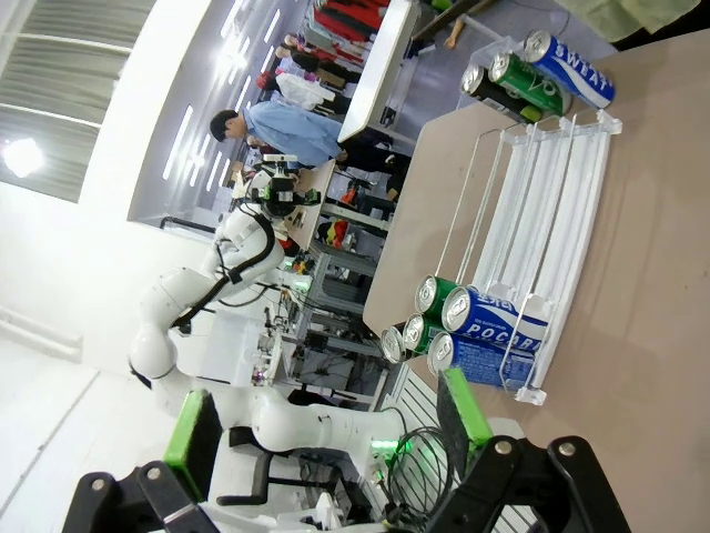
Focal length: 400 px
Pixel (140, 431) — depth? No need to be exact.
That's 329 centimetres.
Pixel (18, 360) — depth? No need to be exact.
That's 336 centimetres.
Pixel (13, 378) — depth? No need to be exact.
That's 307 centimetres.
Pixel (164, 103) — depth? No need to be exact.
That's 370 centimetres.
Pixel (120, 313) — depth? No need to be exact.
That's 389 centimetres.
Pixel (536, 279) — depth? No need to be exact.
That's 62 centimetres.
